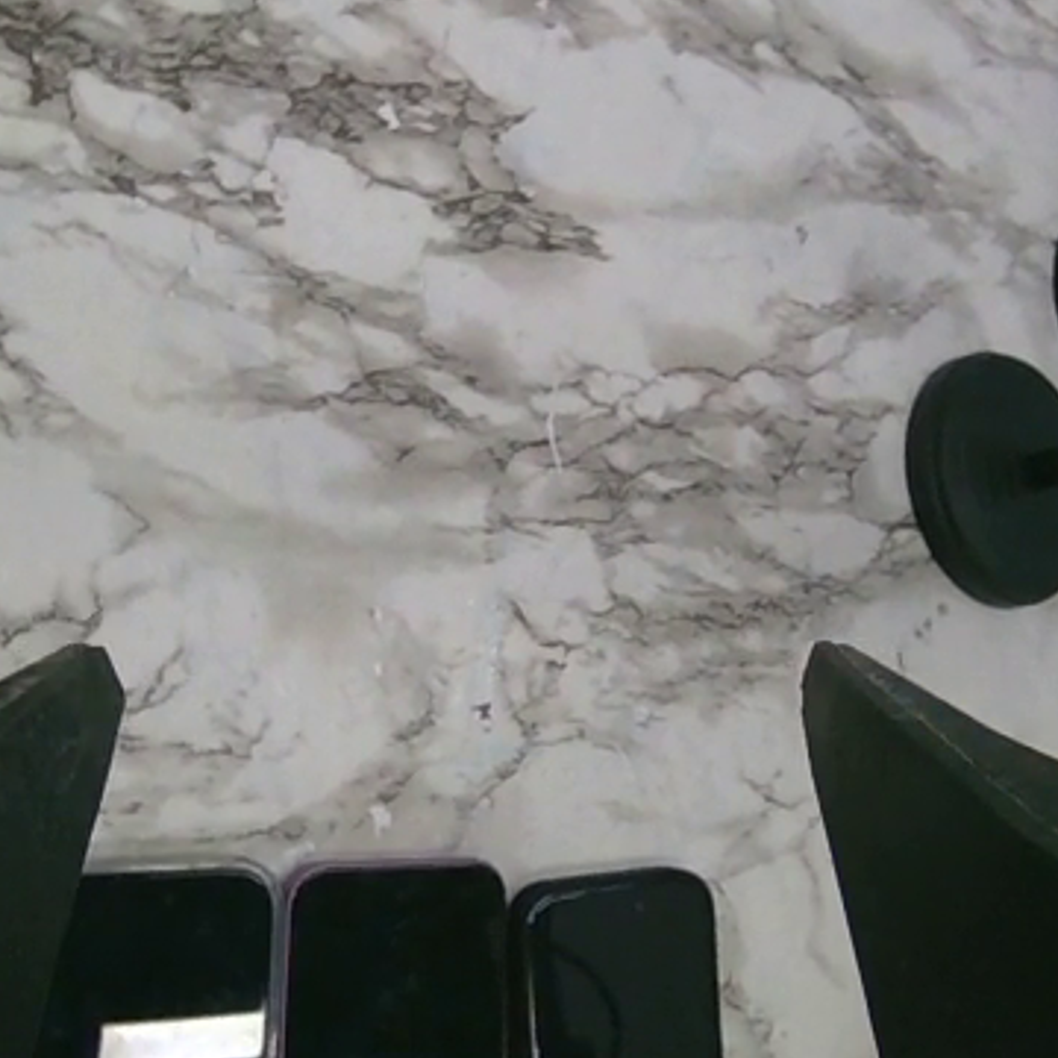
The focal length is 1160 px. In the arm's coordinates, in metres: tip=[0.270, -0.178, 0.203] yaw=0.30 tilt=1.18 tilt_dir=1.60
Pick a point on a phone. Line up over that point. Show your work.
Phone: pixel (615, 1053)
Going straight down, the gripper lands at: (107, 732)
Error right in the picture ≈ 0.158 m
Error up in the picture ≈ -0.095 m
Picture right, in the arm's axes = (cos(yaw), sin(yaw)) = (cos(0.30), sin(0.30)) = (0.955, 0.296)
Picture up, in the arm's axes = (-sin(yaw), cos(yaw)) = (-0.296, 0.955)
Move = error right × picture right + error up × picture up = 0.158 × (0.955, 0.296) + (-0.095) × (-0.296, 0.955) = (0.179, -0.044) m
Target = tip + move = (0.270, -0.178) + (0.179, -0.044) = (0.449, -0.222) m
Length of the move = √(0.179² + (-0.044)²) = 0.184 m
Already lined up (within 0.02 m)? 0.184 ≥ 0.02, so no
